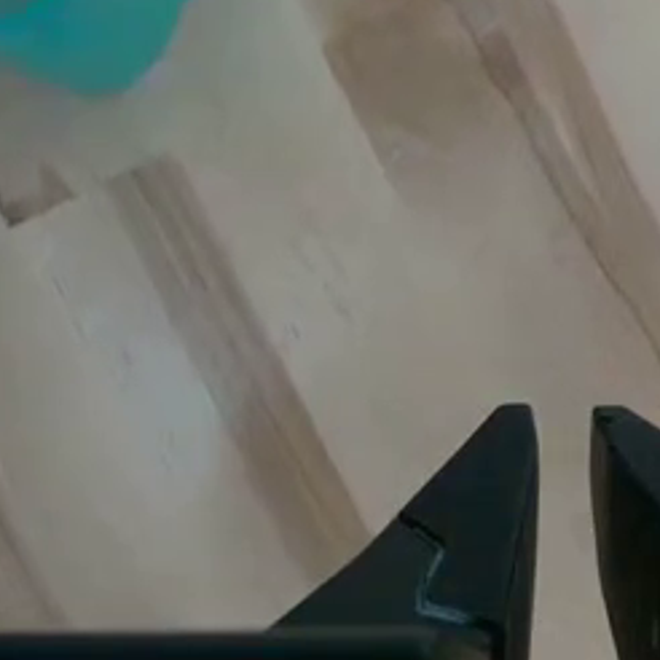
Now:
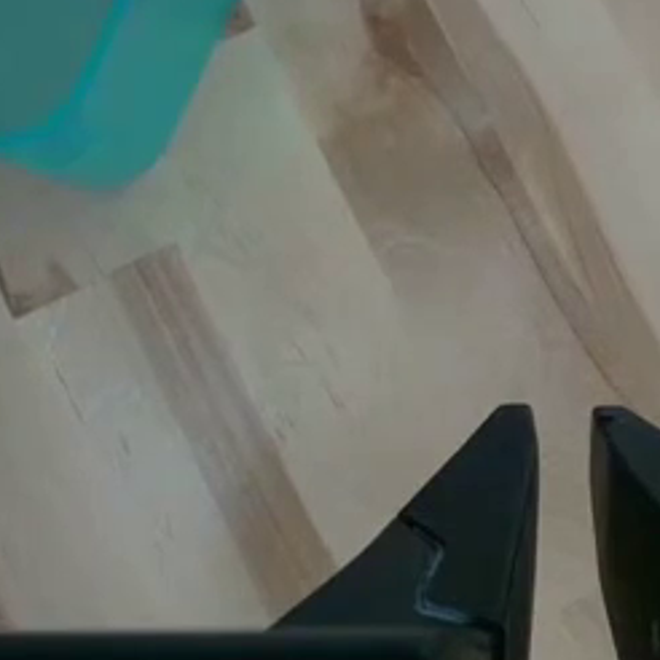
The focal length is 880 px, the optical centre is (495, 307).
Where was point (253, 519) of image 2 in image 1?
[259, 432]
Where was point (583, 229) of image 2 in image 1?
[596, 138]
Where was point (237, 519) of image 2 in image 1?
[242, 432]
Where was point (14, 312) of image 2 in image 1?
[9, 221]
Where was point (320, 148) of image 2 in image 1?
[323, 52]
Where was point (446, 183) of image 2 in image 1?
[454, 89]
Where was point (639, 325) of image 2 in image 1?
[653, 237]
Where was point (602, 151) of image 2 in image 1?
[616, 57]
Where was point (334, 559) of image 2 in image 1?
[341, 473]
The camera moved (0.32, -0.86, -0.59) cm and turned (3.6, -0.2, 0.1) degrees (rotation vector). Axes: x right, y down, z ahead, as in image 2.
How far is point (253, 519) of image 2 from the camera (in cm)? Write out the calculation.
Same point in image 1: (259, 432)
Lens distortion: small
With the camera's turn undone = (259, 432) rotated by (-3.6, 0.2, -0.1) degrees = (260, 489)
Shift in y = 489 − 519 = -30 px
Pixels from centre = 489 − 307 = 182 px
Depth = (focal length × move down − pixels from centre × move ahead) / shift = (880 × (-0.86) − 182 × (-0.59)) / (-30) = (-756.8 − (-107.38)) / (-30) = -649.42 / (-30) = 21.6 cm
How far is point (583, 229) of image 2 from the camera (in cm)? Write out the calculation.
Same point in image 1: (596, 138)
Lens distortion: small
With the camera's turn undone = (596, 138) rotated by (-3.6, 0.2, -0.1) degrees = (598, 194)
Shift in y = 194 − 229 = -35 px
Pixels from centre = 194 − 307 = -113 px
Depth = (focal length × move down − pixels from centre × move ahead) / shift = (880 × (-0.86) − (-113) × (-0.59)) / (-35) = (-756.8 − 66.67) / (-35) = -823.47 / (-35) = 23.5 cm
